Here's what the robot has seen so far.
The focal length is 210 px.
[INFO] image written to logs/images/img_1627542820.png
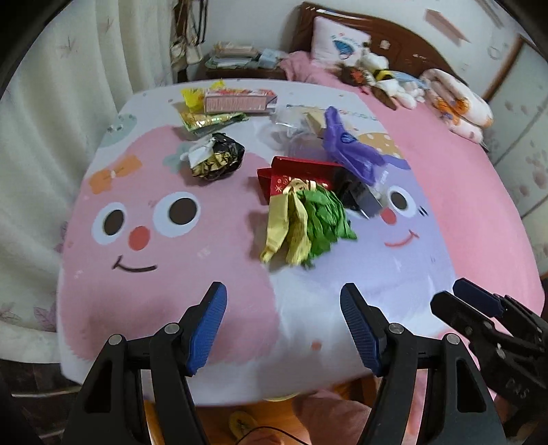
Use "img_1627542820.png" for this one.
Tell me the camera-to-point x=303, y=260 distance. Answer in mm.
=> approx. 265 millimetres
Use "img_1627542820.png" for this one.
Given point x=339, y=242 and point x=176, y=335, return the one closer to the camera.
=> point x=176, y=335
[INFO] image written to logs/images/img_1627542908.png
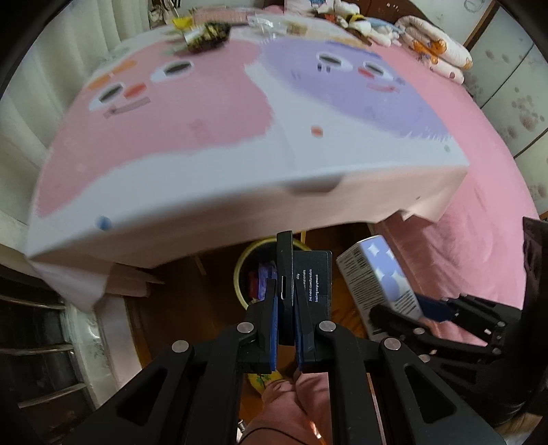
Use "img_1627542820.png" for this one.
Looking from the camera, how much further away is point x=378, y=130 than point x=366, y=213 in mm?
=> approx. 138 millimetres
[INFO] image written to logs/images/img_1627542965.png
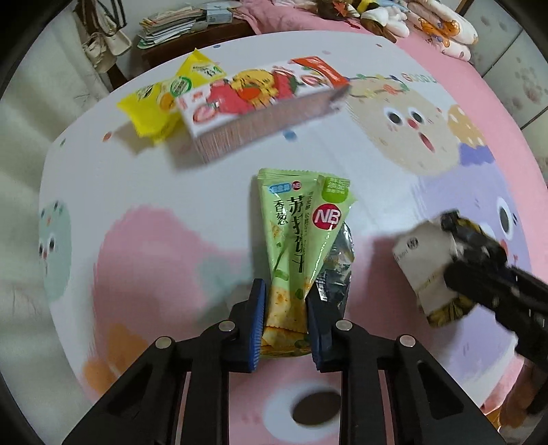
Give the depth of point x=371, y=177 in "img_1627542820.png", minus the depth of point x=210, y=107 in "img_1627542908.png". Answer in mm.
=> 78 millimetres
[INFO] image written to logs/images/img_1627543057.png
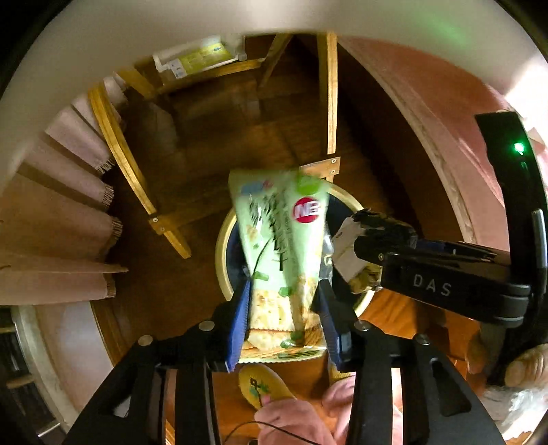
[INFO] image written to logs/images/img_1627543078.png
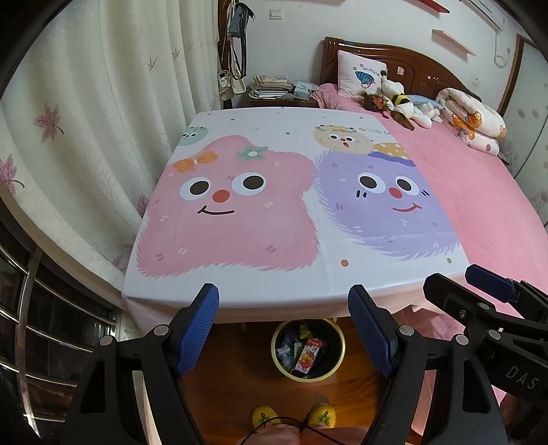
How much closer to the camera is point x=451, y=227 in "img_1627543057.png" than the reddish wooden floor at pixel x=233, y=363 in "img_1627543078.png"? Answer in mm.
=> 417 millimetres
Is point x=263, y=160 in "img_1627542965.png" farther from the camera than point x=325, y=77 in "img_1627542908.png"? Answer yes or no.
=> no
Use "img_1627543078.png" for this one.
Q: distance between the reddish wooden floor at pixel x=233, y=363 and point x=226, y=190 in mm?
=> approx. 742 millimetres
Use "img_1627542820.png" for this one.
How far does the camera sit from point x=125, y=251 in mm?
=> approx. 230 millimetres
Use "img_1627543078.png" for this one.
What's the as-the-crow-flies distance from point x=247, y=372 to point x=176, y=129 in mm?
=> approx. 991 millimetres
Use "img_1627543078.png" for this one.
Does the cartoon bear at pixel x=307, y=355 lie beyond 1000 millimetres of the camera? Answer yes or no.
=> no
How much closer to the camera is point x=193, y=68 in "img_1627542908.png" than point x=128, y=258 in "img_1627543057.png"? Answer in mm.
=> 262 millimetres
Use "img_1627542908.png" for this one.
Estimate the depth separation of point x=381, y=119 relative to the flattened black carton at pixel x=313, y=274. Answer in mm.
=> approx. 106 millimetres
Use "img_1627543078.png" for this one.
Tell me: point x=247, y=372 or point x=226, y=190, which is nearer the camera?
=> point x=226, y=190
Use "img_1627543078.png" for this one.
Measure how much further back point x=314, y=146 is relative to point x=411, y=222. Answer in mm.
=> approx. 144 millimetres
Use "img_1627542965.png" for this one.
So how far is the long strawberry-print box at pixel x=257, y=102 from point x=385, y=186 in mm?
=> approx. 123 millimetres
